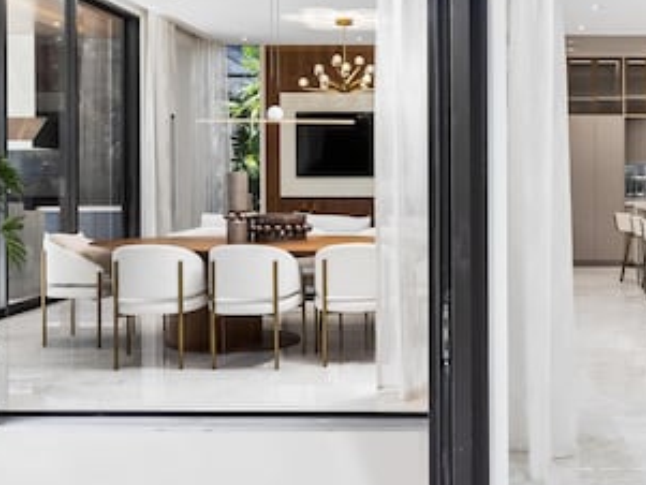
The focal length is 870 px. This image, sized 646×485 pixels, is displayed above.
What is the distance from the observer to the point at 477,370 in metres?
2.08

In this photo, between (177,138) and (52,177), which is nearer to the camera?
(52,177)

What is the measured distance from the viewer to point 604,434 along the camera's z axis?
3.55 m

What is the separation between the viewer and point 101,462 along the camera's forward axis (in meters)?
3.55

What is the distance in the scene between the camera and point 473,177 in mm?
2094

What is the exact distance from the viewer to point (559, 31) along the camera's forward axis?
324cm

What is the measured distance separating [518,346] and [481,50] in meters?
1.55

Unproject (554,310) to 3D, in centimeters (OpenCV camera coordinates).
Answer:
(88, 26, 324)

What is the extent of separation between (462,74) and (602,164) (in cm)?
866

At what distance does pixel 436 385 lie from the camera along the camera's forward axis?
2.15m

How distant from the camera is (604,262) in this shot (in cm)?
1017

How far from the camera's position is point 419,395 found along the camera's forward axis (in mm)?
3973

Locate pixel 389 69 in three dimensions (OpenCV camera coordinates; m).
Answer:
(0.31, -0.81, 4.01)

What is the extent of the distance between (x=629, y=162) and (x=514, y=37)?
25.3 ft

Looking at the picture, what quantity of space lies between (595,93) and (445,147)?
28.6 ft

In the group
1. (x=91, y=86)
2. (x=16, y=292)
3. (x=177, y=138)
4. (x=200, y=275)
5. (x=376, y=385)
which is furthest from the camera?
(x=177, y=138)

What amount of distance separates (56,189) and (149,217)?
4.75 ft

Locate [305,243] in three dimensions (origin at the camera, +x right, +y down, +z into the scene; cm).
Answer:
(-9, 0, 531)

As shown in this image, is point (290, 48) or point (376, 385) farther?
point (290, 48)

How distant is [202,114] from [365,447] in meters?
6.63

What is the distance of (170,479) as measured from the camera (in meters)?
3.30

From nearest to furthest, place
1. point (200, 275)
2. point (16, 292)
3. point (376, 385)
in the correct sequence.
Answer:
1. point (376, 385)
2. point (200, 275)
3. point (16, 292)

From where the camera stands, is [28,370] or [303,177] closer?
[28,370]
